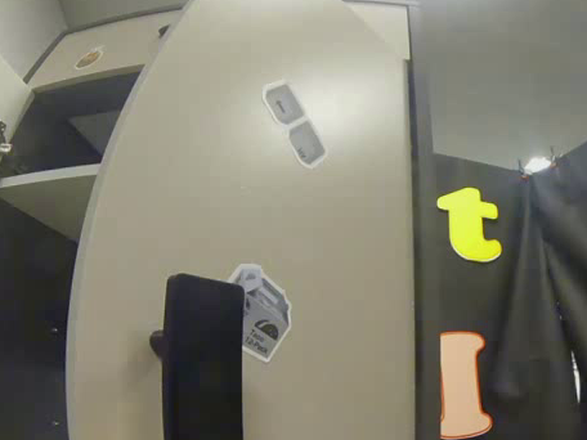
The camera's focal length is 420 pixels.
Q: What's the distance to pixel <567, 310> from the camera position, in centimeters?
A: 86.7 centimetres
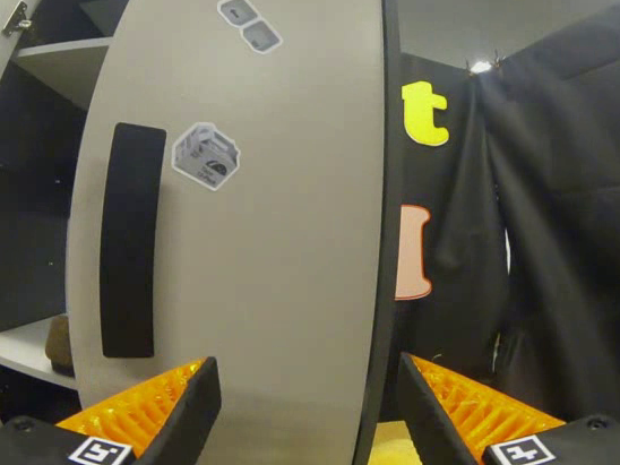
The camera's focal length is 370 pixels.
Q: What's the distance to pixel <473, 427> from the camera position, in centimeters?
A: 8.7 centimetres
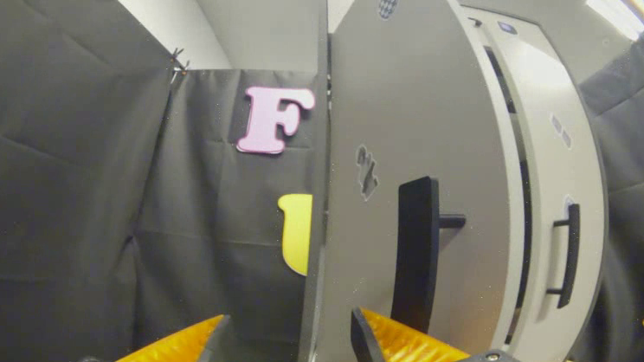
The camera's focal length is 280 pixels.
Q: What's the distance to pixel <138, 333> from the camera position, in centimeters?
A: 64.9 centimetres
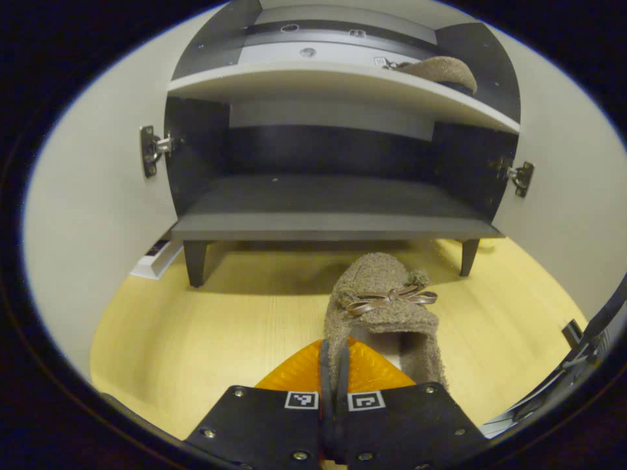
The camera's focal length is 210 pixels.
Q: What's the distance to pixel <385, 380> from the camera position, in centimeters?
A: 7.4 centimetres
